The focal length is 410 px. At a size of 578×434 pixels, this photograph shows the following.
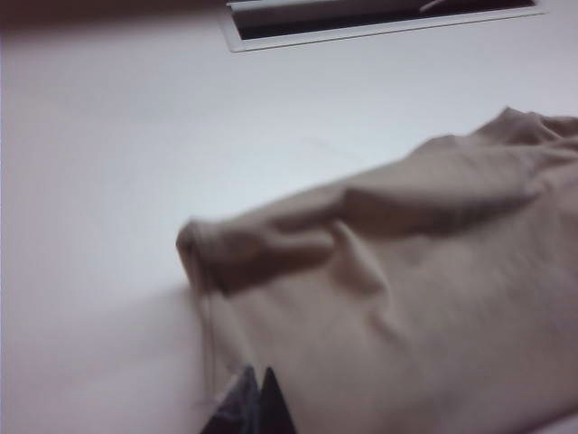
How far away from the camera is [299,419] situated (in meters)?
0.224

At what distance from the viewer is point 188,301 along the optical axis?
277mm

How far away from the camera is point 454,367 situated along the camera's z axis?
0.279 m

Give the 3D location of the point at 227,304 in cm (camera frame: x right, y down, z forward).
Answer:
(-4.2, 5.2, 25.0)

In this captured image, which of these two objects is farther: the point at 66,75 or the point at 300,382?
the point at 66,75

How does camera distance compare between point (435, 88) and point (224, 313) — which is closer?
point (224, 313)

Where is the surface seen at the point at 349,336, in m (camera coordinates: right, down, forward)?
(0.033, 0.074, 0.258)

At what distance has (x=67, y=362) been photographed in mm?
250

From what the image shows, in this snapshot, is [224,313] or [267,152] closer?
[224,313]

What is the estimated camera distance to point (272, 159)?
33.3cm

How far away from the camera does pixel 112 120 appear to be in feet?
1.082

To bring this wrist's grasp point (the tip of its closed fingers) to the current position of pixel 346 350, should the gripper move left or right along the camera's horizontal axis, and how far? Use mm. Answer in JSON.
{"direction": "right", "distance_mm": 40}

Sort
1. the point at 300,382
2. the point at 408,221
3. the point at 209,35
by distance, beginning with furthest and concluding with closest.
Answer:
the point at 209,35 → the point at 408,221 → the point at 300,382

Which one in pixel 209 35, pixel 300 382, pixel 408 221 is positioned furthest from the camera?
pixel 209 35

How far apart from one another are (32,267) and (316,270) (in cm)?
18.7

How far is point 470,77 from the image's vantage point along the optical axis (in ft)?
1.348

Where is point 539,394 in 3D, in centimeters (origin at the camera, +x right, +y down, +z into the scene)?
(16.6, 12.1, 28.1)

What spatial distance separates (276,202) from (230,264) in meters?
0.047

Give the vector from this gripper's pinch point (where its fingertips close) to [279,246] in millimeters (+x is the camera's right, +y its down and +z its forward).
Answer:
(-1, -21, 148)

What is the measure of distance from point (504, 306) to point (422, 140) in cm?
15.3

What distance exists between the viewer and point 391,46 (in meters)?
0.411

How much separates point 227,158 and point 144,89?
0.096 metres

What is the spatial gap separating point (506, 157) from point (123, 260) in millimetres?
326

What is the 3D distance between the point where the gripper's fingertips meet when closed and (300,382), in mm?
151

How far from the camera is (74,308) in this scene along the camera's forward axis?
0.867 feet

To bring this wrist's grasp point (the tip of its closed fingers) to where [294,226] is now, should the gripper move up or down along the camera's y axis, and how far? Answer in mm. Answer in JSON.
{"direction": "up", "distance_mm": 33}

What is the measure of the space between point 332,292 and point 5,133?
0.273 meters
